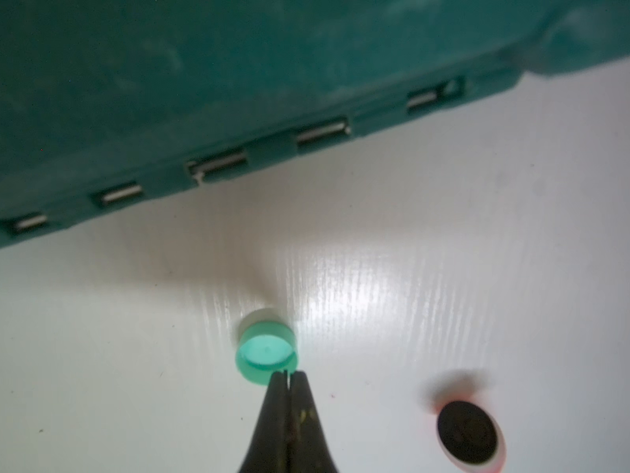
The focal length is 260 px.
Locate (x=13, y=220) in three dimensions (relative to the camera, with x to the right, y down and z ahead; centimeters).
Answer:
(-7.5, -0.4, 5.8)

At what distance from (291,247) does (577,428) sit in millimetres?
182

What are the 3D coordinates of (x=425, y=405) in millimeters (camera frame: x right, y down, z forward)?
(54, 79, 139)

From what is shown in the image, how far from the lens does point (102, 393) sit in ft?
0.380

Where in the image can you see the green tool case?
(117,102)

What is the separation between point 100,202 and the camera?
0.193 ft

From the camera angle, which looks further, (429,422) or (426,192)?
(429,422)

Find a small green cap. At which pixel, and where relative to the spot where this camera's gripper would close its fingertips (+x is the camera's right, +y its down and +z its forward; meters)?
(266, 352), offset (-0.012, -0.003, 0.018)

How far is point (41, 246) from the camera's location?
0.089 m

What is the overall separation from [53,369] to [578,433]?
26.7 cm

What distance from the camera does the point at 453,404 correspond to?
0.130 metres

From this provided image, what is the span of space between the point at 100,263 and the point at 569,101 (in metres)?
0.170

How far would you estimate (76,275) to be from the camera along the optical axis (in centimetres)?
9.4

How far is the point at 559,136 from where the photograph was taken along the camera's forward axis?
0.096m

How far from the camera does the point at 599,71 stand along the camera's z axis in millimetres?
90

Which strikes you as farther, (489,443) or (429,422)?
(429,422)

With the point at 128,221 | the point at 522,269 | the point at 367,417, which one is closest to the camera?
the point at 128,221

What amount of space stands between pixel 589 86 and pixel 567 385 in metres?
0.129

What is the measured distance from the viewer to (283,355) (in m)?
0.115
